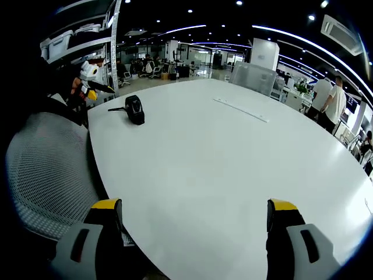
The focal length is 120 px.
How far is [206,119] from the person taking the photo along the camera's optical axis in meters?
0.440

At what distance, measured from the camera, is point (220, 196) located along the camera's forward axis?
0.698 feet

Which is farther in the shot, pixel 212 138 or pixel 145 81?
pixel 145 81

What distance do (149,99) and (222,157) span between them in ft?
1.574

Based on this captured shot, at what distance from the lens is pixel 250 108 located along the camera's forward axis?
580mm

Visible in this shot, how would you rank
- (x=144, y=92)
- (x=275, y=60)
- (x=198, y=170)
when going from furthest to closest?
(x=275, y=60), (x=144, y=92), (x=198, y=170)

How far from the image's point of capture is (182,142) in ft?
1.085

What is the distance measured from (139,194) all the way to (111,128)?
0.934ft

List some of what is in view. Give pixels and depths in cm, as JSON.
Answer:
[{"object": "tape measure", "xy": [135, 108], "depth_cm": 37.2}]

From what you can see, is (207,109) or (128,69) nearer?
(207,109)

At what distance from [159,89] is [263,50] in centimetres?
524.3

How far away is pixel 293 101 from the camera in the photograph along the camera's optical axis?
7.022 feet

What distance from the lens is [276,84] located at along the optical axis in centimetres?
222.4

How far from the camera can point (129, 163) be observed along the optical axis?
0.846 feet

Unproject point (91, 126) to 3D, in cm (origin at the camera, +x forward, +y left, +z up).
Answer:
(37.5, 39.8, 6.6)

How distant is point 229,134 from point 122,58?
281.67 inches

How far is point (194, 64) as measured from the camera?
5.174m

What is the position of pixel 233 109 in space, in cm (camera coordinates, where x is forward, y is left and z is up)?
(53.5, -19.6, 15.4)
